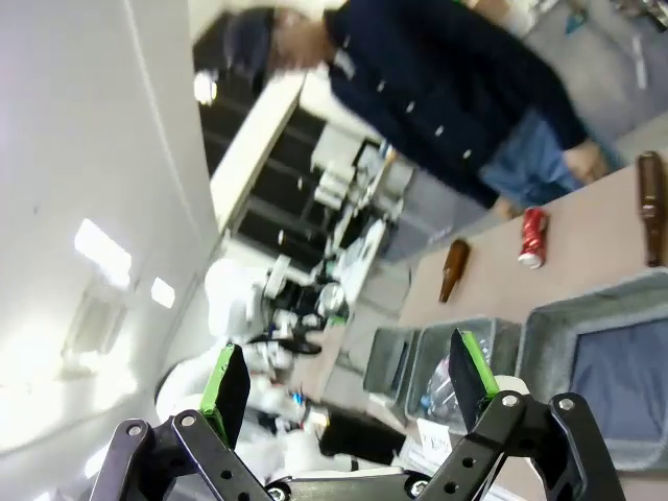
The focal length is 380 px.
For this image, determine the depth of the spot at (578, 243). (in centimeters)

roughly 62.3 cm

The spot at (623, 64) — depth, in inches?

roughly 62.3 in

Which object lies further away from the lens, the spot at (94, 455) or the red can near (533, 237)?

the spot at (94, 455)

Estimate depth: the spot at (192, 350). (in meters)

roughly 5.189 m

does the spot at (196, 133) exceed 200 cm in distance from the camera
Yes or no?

yes

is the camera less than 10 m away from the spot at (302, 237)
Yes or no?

yes

